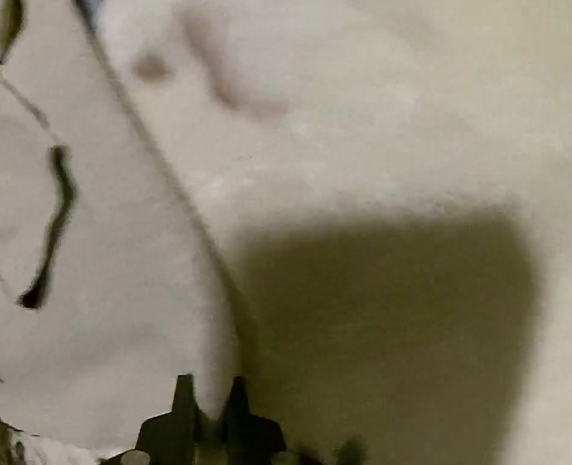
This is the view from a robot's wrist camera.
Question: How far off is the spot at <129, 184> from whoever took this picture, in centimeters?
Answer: 11.2 centimeters

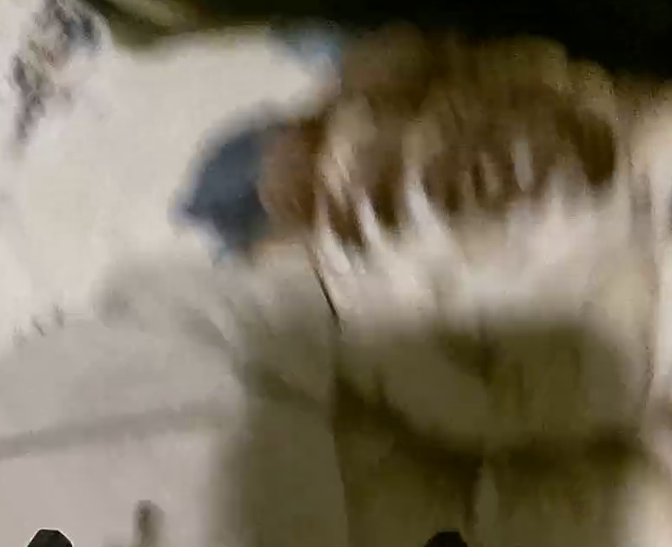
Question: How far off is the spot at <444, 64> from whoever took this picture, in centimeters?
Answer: 16.7 centimeters

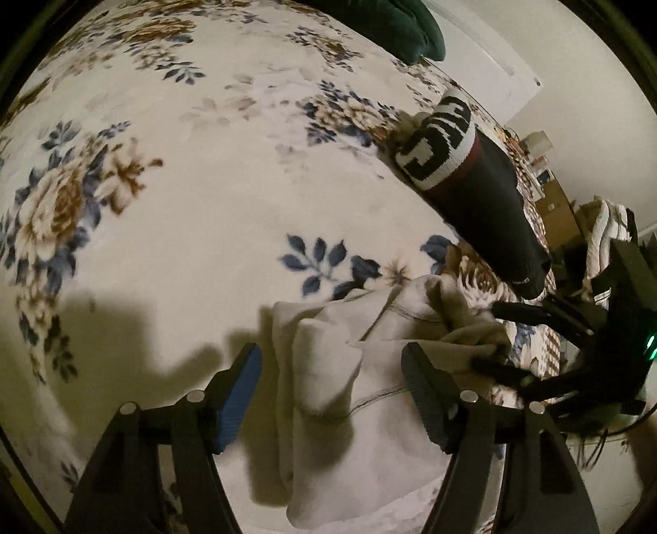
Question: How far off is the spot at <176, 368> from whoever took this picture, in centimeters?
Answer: 14.3 centimeters

